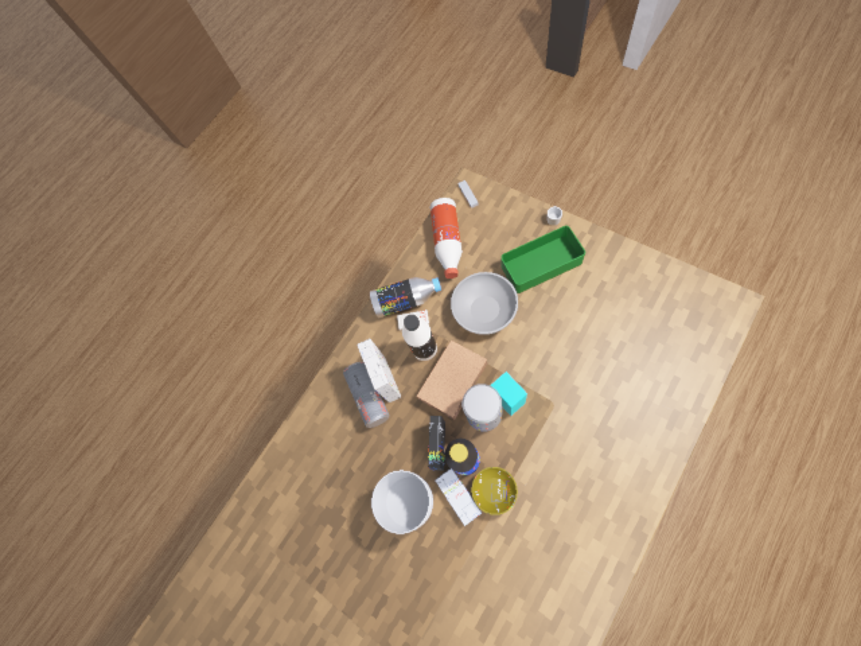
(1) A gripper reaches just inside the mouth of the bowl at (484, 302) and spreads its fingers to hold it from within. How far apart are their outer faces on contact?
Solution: ~13.6 cm
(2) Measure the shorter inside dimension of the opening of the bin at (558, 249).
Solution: ~8.1 cm
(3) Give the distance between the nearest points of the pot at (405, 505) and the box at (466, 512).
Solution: ~1.7 cm
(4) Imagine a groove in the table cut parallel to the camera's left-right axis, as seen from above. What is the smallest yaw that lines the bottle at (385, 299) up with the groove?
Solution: ~16°
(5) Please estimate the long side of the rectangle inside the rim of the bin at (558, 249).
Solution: ~16.4 cm
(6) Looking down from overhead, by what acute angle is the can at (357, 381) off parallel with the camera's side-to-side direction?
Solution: ~64°
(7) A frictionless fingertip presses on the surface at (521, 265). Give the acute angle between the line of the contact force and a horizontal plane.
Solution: ~89°
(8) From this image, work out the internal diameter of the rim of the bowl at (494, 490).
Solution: ~8.2 cm
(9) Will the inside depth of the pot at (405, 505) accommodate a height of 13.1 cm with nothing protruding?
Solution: No
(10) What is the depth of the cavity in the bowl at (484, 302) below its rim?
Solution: ~4.0 cm
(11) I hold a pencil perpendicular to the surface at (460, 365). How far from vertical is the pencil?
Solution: ~0°
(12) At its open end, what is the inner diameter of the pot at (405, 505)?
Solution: ~10.4 cm
